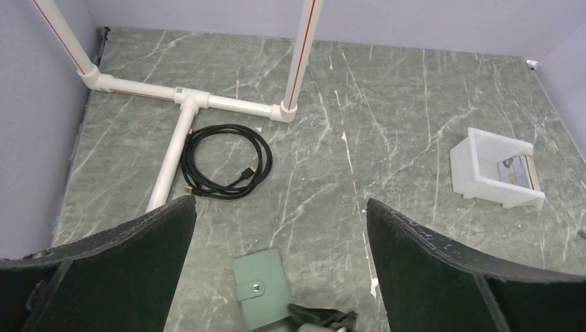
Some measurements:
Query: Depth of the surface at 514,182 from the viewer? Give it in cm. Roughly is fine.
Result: 62 cm.
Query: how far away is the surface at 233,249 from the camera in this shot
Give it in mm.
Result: 494 mm.
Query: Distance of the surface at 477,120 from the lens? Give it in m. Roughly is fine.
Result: 0.72 m.
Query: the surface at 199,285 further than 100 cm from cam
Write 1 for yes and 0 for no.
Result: 0
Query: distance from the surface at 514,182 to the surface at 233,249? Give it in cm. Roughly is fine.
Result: 58 cm.
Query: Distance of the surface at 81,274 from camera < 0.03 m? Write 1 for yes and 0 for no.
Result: 0
